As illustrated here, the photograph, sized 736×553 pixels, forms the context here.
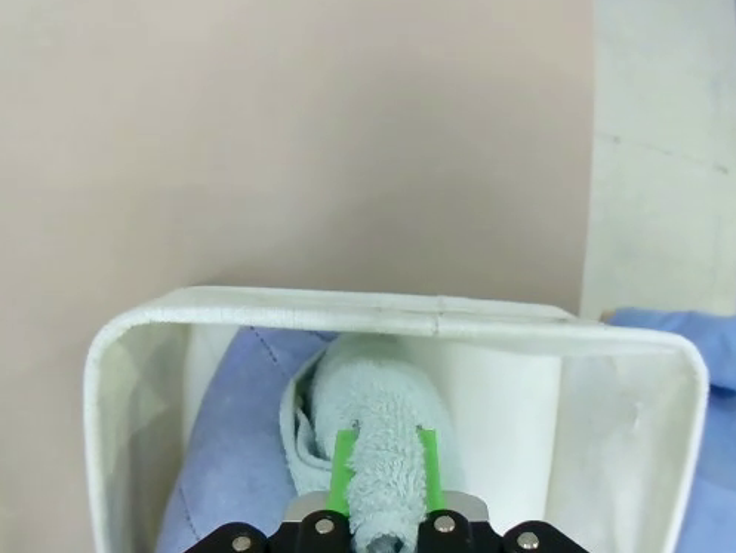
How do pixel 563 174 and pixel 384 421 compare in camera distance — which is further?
pixel 563 174

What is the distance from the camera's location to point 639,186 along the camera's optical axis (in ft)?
4.27

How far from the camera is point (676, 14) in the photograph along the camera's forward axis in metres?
1.31

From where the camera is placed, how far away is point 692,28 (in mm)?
1315

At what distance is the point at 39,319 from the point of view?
12.52 inches

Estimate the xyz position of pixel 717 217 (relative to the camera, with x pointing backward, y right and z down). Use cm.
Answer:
(-134.1, 101.9, -19.3)

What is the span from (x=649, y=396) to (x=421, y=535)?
0.22m

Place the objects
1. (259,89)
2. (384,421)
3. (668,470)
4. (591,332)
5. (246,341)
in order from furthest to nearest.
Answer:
(259,89)
(246,341)
(668,470)
(591,332)
(384,421)

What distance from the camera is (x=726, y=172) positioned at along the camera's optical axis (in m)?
1.34

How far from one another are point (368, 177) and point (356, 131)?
31 millimetres

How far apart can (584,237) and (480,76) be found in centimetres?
13.3

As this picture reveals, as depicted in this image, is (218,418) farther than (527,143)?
No

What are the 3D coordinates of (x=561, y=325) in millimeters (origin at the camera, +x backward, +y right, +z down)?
(-210, 79, 19)

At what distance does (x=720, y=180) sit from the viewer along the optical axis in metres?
1.34

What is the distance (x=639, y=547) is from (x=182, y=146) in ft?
1.21

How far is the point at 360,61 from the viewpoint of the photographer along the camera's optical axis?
0.34m

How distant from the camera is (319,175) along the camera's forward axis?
1.107 feet

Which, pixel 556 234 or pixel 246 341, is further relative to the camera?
pixel 556 234

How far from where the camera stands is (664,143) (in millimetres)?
1308

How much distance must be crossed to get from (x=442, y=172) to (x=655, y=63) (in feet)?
4.39

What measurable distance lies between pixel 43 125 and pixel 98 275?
0.11 metres

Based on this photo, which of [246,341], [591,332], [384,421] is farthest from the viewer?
[246,341]

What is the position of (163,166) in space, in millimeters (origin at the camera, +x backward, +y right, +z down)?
(-326, -131, -72)
